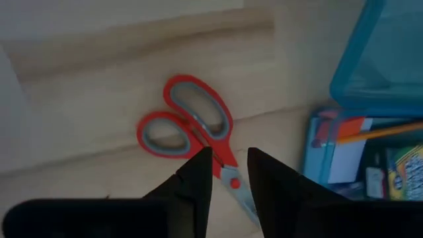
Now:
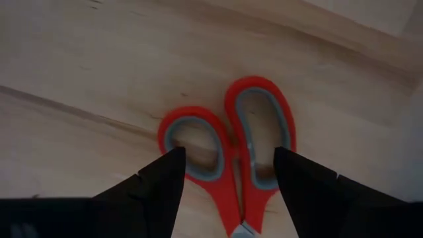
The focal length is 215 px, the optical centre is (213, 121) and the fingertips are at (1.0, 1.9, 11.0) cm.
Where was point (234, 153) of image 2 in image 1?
[190, 127]
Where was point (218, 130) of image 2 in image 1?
[172, 119]
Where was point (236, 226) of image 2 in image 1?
[220, 170]
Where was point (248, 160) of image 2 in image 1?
[200, 126]
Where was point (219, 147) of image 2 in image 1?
[180, 129]
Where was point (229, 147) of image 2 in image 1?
[184, 125]
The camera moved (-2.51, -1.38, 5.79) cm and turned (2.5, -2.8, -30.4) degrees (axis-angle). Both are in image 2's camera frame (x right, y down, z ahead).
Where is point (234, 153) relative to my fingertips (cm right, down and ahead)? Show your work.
Same point in image 1: (190, 127)
Lens distortion: small
With the camera's turn undone = (190, 127) rotated by (-2.5, 2.8, 30.4) degrees = (198, 126)
Shift in x = 198 - 234 = -36 px
Pixels from centre = 198 - 213 = -15 px
Depth = (focal length * move right - pixels from centre * move ahead) / shift = (215 * (-2.51) - (-15) * 5.79) / (-36) = (-539.65 - (-86.85)) / (-36) = -452.8 / (-36) = 12.6 cm
Right of the camera = (x - centre x) * depth / focal length = (234 - 213) * 12.6 / 215 = 1.2 cm
Down from the camera = (y - centre y) * depth / focal length = (153 - 121) * 12.6 / 215 = 1.9 cm
Offset = (right, down, depth) - fingertips = (1.2, 1.9, 12.6) - (1.0, 1.9, 11.0) = (0.2, 0.0, 1.6) cm
Between the fingers? no
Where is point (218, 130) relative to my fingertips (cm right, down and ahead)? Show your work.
Same point in image 1: (172, 119)
Lens distortion: small
With the camera's turn undone = (172, 119) rotated by (-2.5, 2.8, 30.4) degrees = (187, 110)
Shift in x = 187 - 218 = -31 px
Pixels from centre = 187 - 213 = -26 px
Depth = (focal length * move right - pixels from centre * move ahead) / shift = (215 * (-2.51) - (-26) * 5.79) / (-31) = (-539.65 - (-150.54)) / (-31) = -389.11 / (-31) = 12.6 cm
Right of the camera = (x - centre x) * depth / focal length = (218 - 213) * 12.6 / 215 = 0.3 cm
Down from the camera = (y - centre y) * depth / focal length = (130 - 121) * 12.6 / 215 = 0.5 cm
Offset = (right, down, depth) - fingertips = (0.3, 0.5, 12.6) - (1.0, 1.9, 11.0) = (-0.7, -1.4, 1.6) cm
Between the fingers? no
